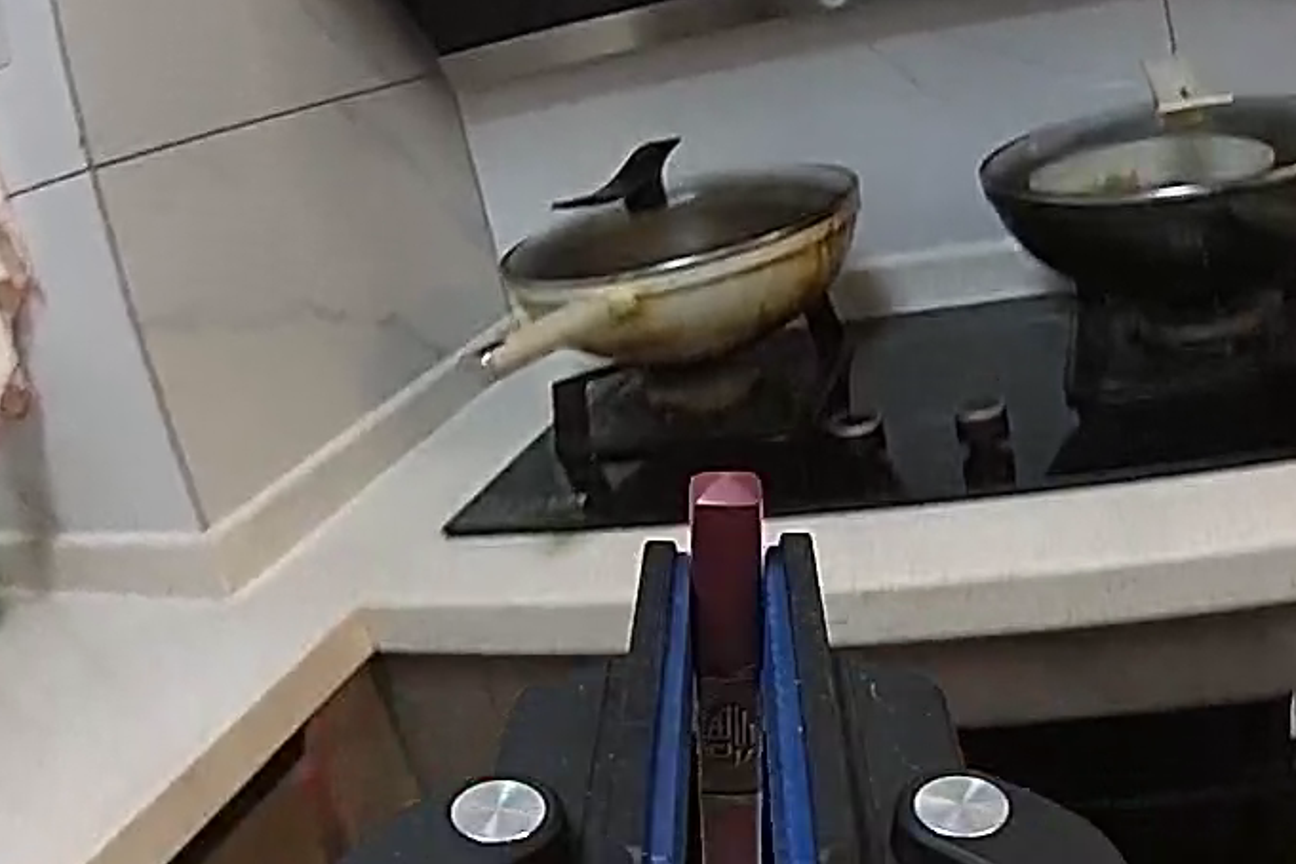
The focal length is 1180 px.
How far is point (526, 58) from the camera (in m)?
1.26
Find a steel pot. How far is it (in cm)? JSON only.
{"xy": [655, 276], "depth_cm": 91.1}
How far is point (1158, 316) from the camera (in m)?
0.91
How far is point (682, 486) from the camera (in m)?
0.91
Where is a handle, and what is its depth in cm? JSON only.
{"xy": [634, 183], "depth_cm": 98.9}
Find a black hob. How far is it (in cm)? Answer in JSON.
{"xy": [910, 415], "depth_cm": 94.0}
